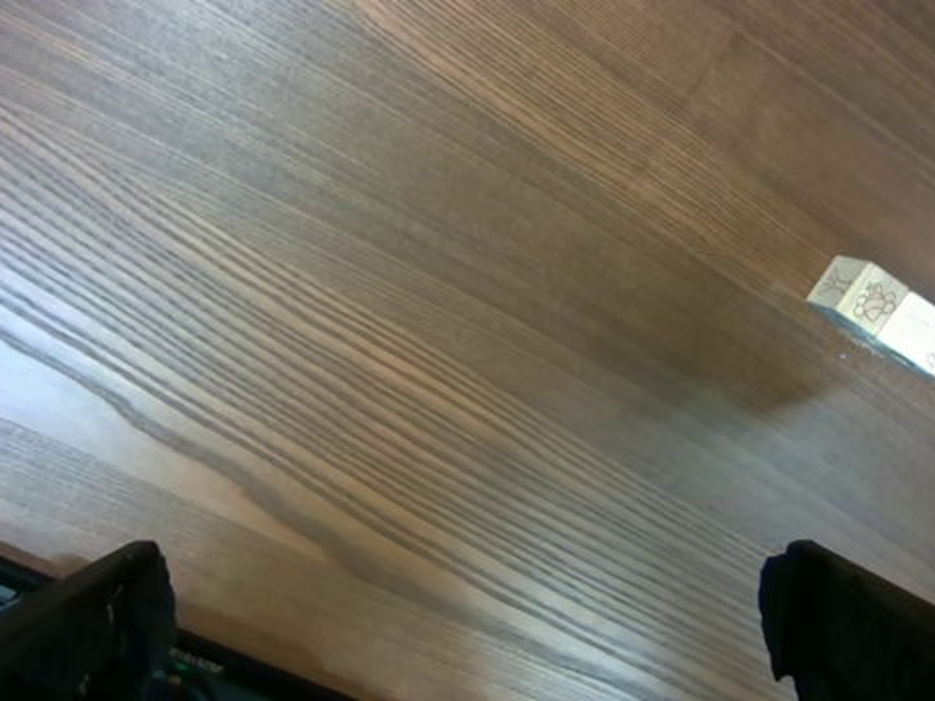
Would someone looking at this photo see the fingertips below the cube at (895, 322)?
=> Yes.
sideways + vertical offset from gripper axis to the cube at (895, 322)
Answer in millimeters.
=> It's 224 millimeters to the right and 62 millimeters down in the gripper's frame.
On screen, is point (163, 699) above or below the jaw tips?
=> Point (163, 699) appears below the jaw tips in the picture.
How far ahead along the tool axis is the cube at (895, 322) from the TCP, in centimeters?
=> Roughly 24.0 centimeters ahead of the tips.
